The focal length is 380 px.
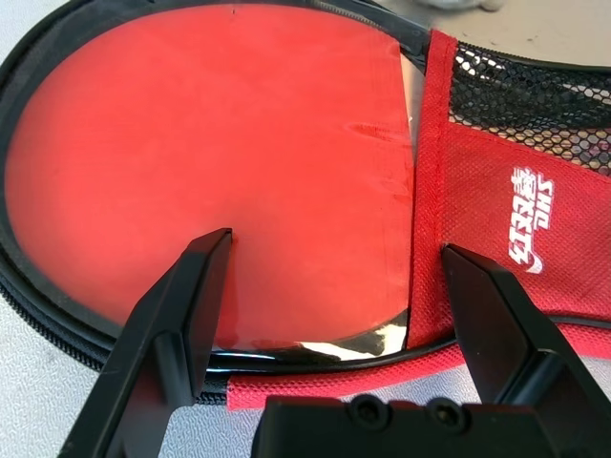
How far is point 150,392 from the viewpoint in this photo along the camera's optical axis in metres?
0.07

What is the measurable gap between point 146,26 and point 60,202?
81mm

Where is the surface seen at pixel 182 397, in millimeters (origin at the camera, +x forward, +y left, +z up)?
(84, 28, -37)

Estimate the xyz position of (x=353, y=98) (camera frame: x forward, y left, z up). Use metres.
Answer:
(0.149, -0.019, 0.052)

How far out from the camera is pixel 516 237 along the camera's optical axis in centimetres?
13.2

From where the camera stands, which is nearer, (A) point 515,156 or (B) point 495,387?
(B) point 495,387

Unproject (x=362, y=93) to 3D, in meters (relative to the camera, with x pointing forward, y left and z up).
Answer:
(0.150, -0.022, 0.055)

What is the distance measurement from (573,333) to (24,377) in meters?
0.18

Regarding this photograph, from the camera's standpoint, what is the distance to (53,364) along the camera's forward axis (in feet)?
0.40

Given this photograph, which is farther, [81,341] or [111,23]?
[111,23]

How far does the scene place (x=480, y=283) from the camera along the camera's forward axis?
99mm

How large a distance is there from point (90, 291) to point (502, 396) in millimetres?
115

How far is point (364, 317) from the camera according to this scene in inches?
4.65

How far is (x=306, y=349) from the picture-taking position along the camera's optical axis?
11.1 cm

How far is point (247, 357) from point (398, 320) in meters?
0.05

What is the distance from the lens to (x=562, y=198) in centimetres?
13.5

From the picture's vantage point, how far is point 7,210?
0.12 m

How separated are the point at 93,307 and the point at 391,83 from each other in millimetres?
138

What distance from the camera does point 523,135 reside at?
148 mm

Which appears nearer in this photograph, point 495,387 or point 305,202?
point 495,387

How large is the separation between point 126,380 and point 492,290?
83 mm
